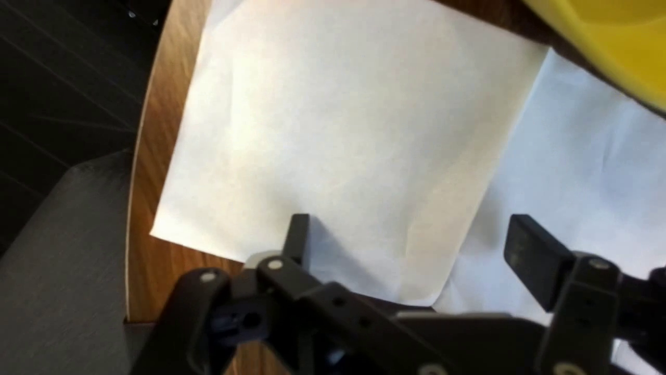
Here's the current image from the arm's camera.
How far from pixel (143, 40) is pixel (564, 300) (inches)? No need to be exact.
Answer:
48
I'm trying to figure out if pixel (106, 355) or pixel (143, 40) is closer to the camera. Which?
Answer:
pixel (106, 355)
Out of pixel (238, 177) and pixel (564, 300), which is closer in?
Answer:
pixel (564, 300)
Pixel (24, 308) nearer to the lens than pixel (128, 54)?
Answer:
Yes
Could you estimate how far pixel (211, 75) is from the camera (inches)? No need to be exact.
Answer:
6
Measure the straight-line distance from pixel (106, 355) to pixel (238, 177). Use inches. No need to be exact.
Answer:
38
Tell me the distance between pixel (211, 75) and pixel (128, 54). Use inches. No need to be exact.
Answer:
44
